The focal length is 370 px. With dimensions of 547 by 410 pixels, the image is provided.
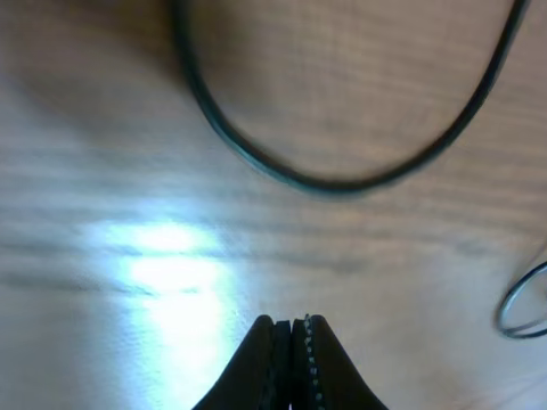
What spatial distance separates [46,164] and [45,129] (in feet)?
0.038

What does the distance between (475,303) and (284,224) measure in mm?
180

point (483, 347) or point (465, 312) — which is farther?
point (483, 347)

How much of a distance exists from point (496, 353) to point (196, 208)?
306mm

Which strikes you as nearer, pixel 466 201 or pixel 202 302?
pixel 202 302

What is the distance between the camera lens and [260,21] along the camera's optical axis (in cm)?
12.1

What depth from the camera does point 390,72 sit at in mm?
147

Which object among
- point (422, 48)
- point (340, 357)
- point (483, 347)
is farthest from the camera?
point (483, 347)

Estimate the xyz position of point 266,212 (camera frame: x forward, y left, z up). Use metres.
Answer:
(0.157, 0.003, -0.003)

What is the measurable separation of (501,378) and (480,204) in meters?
0.238

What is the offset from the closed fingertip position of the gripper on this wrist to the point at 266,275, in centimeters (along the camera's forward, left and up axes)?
(7.8, 0.7, 0.1)

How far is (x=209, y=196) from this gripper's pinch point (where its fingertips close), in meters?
0.068

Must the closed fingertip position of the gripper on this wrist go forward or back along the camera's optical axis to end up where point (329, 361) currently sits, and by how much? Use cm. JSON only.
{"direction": "back", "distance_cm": 2.7}

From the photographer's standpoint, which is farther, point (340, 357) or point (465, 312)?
point (465, 312)

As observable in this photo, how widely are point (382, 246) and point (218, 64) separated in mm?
124

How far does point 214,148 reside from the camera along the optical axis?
0.136 metres

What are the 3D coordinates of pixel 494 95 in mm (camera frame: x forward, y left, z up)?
(172, -106, 53)

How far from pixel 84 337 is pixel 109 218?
0.185 ft

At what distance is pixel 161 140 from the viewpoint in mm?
128

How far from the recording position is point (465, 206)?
203 millimetres

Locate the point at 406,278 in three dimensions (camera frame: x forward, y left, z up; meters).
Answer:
(0.214, -0.078, -0.043)

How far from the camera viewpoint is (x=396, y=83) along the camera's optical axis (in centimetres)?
15.0

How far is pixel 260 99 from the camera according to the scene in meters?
0.134

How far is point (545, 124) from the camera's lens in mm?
196

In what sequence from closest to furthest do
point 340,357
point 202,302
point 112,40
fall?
point 340,357 < point 112,40 < point 202,302

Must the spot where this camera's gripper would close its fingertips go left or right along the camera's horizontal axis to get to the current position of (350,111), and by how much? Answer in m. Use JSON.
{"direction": "right", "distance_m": 0.028}

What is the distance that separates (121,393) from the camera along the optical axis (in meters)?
0.175
